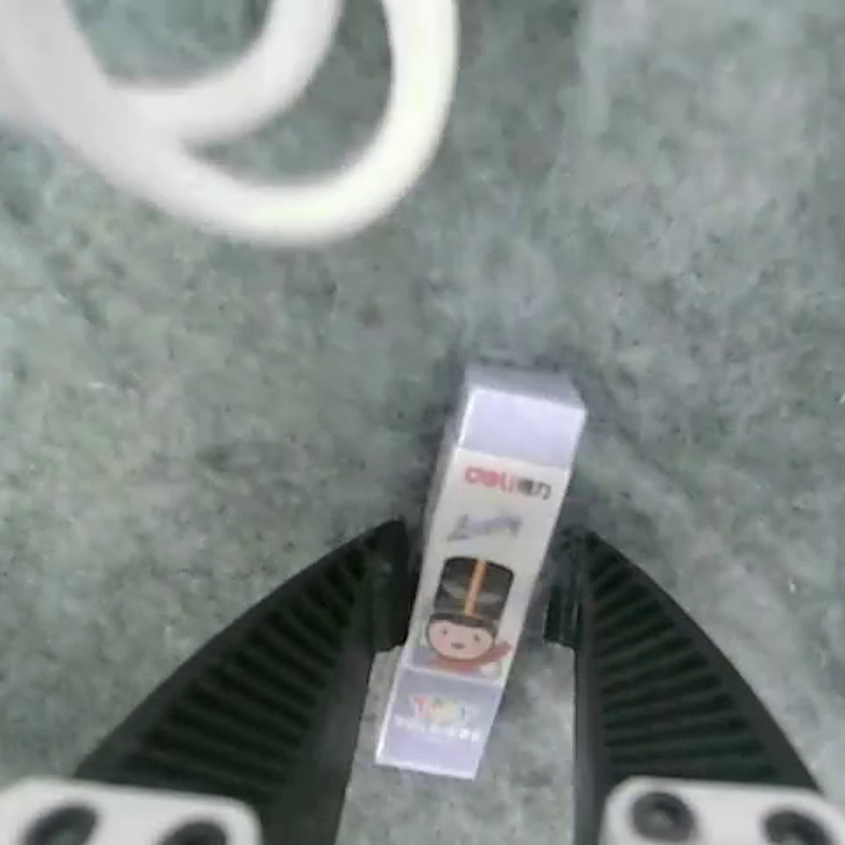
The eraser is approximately 1.7 centimeters in width.
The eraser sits 10.9 centimeters from the camera.
